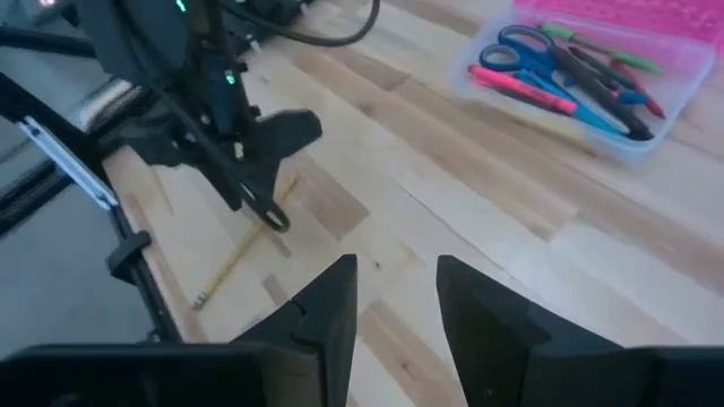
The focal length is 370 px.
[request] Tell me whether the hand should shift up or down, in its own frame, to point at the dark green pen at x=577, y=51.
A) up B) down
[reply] A
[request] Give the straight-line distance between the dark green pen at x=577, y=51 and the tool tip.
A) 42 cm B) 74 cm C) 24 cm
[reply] A
